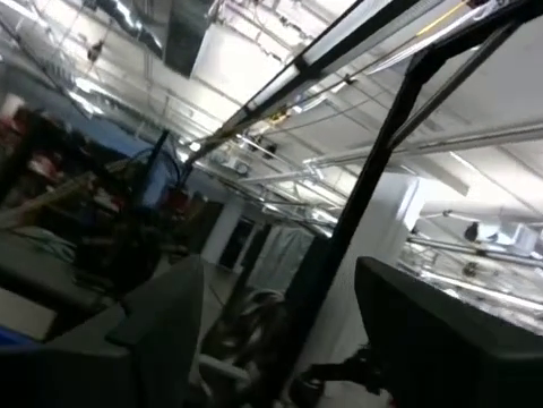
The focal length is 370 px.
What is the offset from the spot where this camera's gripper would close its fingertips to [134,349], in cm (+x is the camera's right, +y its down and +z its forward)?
(-2.4, 0.3, -5.4)

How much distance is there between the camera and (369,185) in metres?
0.71

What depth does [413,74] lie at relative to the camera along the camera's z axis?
70.5 centimetres

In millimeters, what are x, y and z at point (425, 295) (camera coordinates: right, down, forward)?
(33, 19, 80)

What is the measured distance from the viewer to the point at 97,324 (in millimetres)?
63

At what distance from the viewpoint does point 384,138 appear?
0.71m

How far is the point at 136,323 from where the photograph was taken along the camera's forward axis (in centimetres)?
6.3

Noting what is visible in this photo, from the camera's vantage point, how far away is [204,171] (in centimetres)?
445.9

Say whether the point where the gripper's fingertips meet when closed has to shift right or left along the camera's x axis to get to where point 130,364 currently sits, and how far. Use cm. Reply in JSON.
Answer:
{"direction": "left", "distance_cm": 2.4}

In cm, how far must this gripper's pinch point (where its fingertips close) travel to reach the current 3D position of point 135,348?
5.9

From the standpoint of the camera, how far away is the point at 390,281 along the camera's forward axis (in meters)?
0.09

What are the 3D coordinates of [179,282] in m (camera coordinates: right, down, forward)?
(-0.021, 0.018, 0.083)

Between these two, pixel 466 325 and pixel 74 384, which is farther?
pixel 466 325

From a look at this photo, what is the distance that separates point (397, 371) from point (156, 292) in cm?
5.7

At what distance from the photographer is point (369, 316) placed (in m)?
0.10

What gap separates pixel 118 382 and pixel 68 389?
0.01 m

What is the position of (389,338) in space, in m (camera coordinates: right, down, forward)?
(0.027, 0.031, 0.087)

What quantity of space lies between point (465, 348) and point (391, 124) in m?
0.70

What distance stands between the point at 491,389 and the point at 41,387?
0.06 metres

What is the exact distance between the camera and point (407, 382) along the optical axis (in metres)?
0.08

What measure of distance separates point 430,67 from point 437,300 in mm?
732
